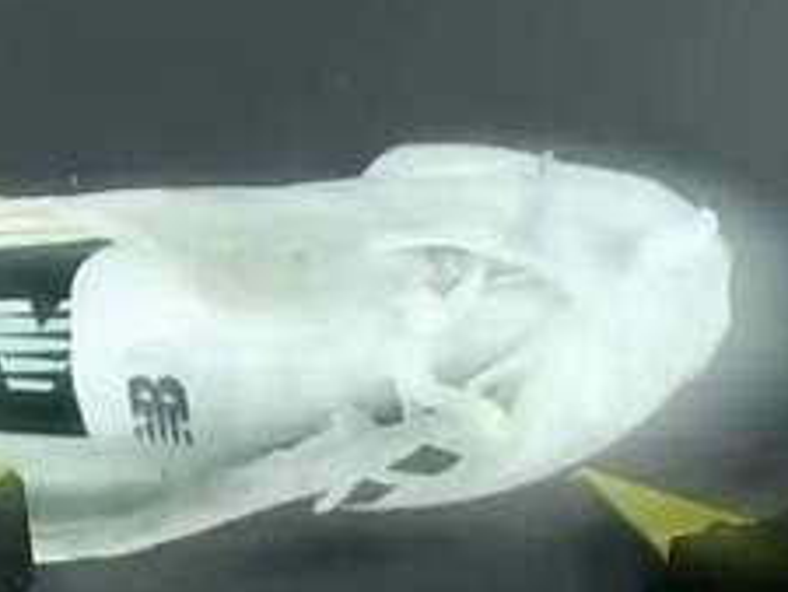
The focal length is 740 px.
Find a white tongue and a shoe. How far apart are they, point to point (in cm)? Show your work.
White tongue: pixel (194, 366), depth ≈ 14.3 cm
Shoe: pixel (418, 331), depth ≈ 15.4 cm
Gap in the image plane ≈ 4.6 cm
Depth gap = 15.4 - 14.3 = 1.1 cm
Straight-line distance = sqrt(gap in the image plane^2 + depth gap^2) = sqrt(4.6^2 + 1.1^2) = 4.7 cm
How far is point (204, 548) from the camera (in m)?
0.228
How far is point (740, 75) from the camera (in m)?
0.277
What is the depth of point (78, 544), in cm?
14.7
